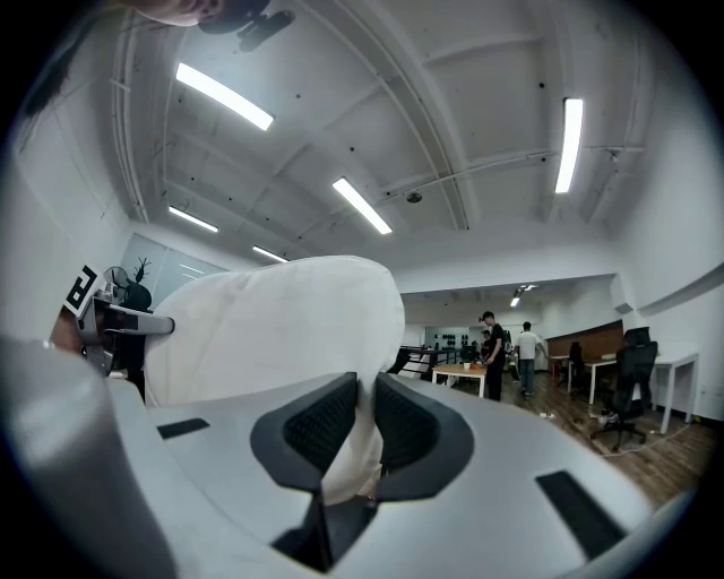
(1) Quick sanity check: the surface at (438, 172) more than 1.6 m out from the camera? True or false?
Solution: true
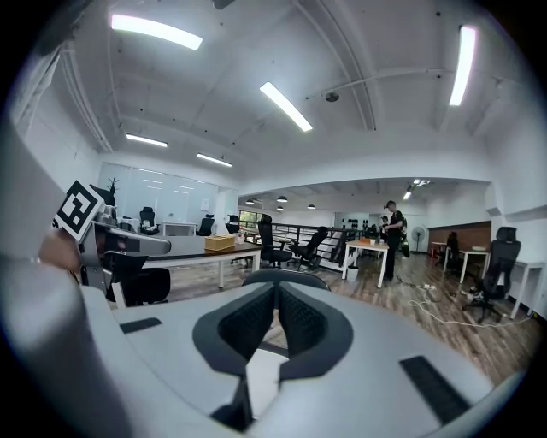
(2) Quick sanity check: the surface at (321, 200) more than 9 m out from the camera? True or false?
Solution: false
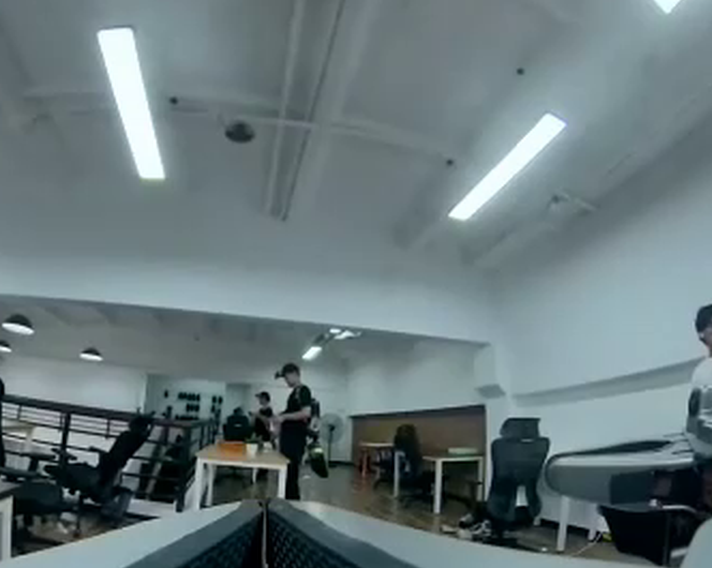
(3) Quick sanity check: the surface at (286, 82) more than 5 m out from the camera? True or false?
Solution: false
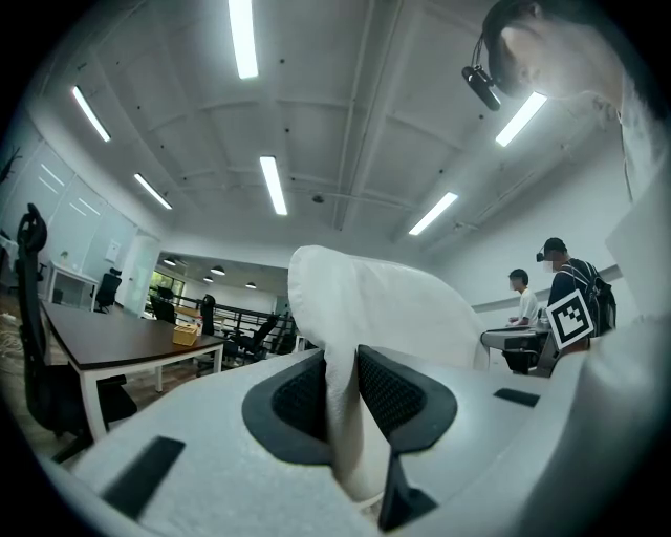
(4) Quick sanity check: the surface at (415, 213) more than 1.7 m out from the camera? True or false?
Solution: true
